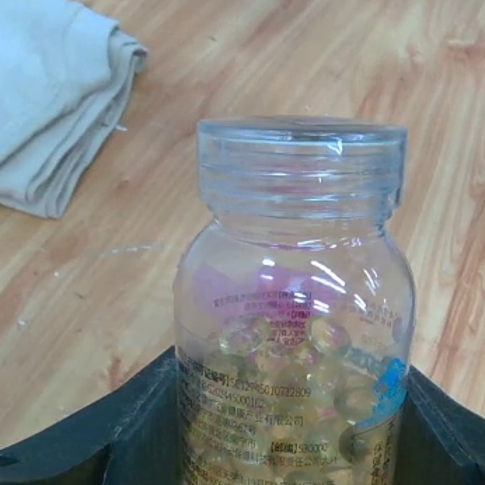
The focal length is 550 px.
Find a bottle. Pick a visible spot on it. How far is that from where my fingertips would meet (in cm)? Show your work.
Where the fingertips would meet: pixel (291, 366), depth ~ 14.9 cm
Bottle: pixel (293, 286), depth ~ 9.3 cm
Forward = object depth - fingertip depth = 9.3 - 14.9 = -5.6 cm
Right of the fingertips ~ 0.1 cm
Down from the fingertips ~ -2.0 cm
Straight-line distance = sqrt(forward**2 + right**2 + down**2) = sqrt((-5.6)**2 + 0.1**2 + (-2.0)**2) = 5.9 cm
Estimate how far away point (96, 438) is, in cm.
8.5
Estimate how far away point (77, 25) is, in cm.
31.2
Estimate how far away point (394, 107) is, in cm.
37.4
